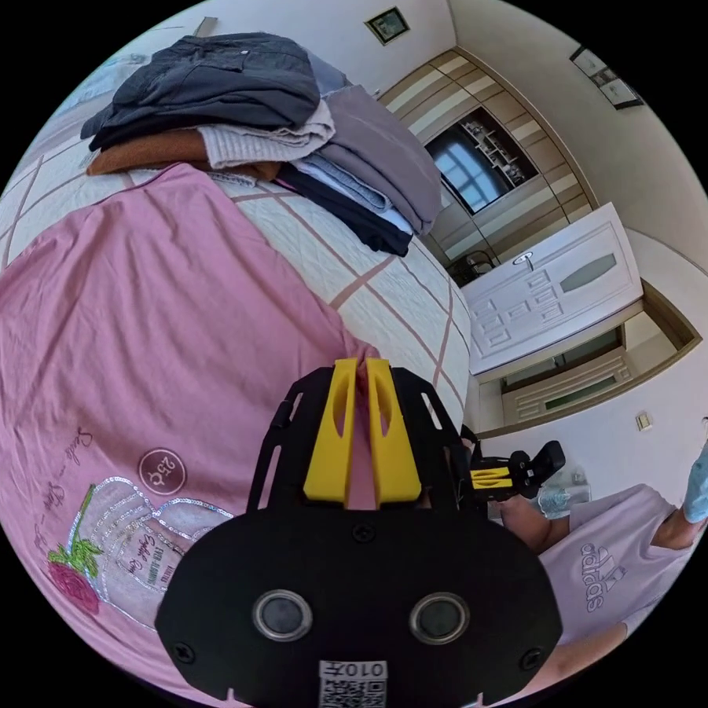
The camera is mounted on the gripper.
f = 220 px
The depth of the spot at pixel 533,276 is 60.6 in.
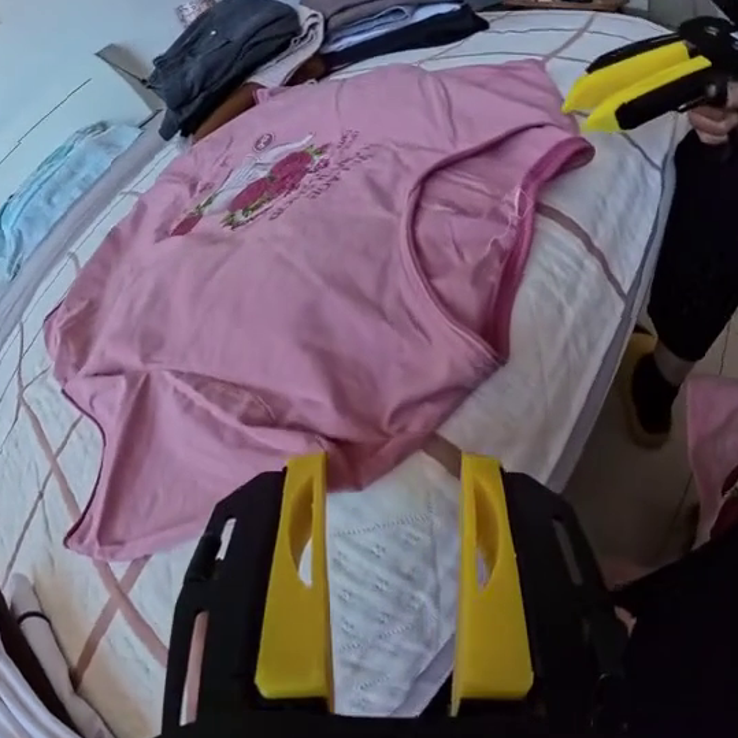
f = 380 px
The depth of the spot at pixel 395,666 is 6.7 in.
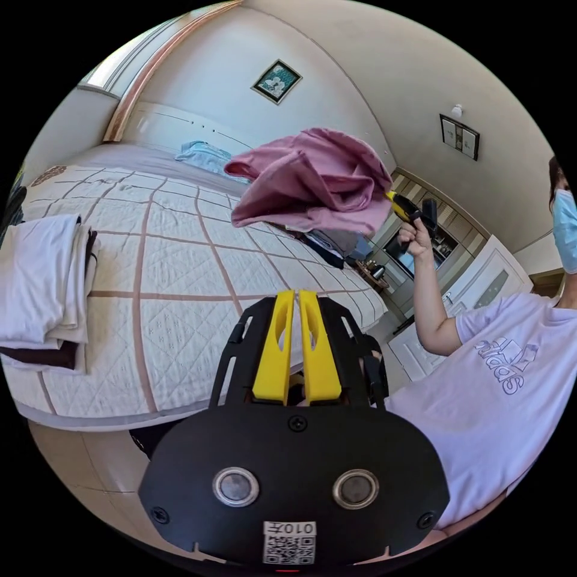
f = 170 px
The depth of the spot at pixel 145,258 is 10.8 in.
